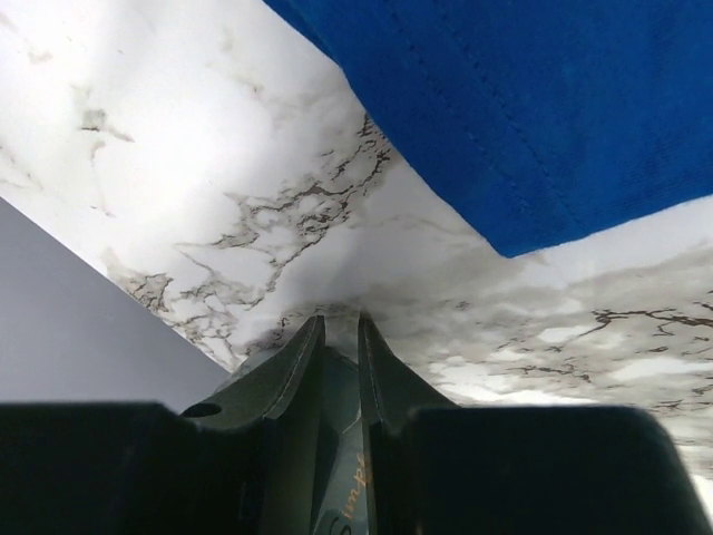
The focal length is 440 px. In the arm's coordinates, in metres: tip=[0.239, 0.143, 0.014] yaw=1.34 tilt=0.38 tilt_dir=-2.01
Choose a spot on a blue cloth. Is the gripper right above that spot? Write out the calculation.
Blue cloth: at (555, 117)
Where the gripper would land: (345, 319)
Offset right in the picture ≈ 0.045 m
Offset up in the picture ≈ 0.085 m
Picture right, in the arm's axes = (cos(yaw), sin(yaw)) = (cos(1.34), sin(1.34)) = (0.229, 0.973)
Picture up, in the arm's axes = (-sin(yaw), cos(yaw)) = (-0.973, 0.229)
Move = offset right · picture right + offset up · picture up = 0.045 · (0.229, 0.973) + 0.085 · (-0.973, 0.229) = (-0.072, 0.063) m
Target = tip + move = (0.239, 0.143) + (-0.072, 0.063) = (0.167, 0.206) m
Distance to move = √((-0.072)² + 0.063²) = 0.096 m
Lined up (within 0.02 m)? 0.096 ≥ 0.02, so no
